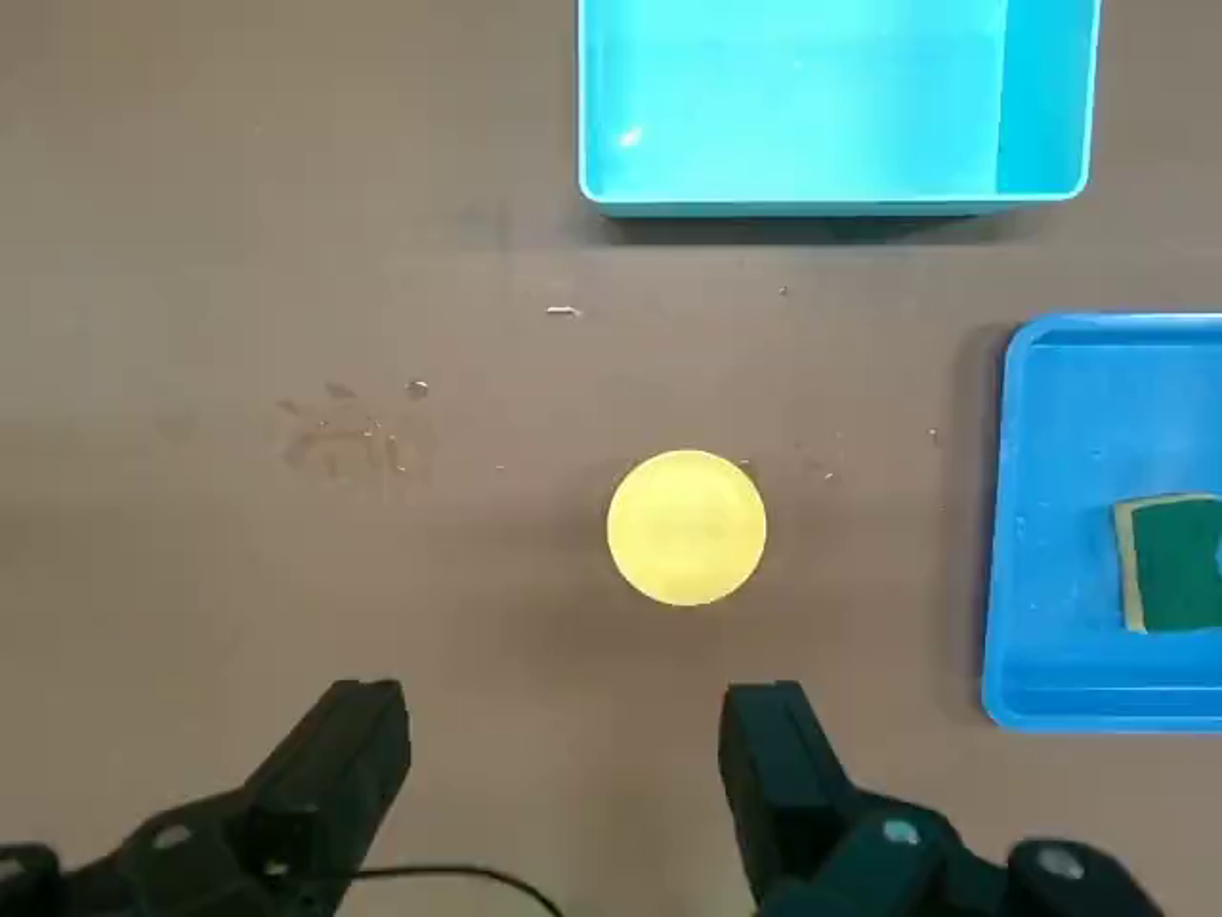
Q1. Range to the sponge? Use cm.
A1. Roughly 56.5 centimetres.

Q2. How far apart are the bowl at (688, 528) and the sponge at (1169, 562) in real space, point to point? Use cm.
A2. Best guess: 37.4 centimetres.

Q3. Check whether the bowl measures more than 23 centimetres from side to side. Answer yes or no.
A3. no

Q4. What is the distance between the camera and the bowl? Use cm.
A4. 56.0 centimetres from the camera.

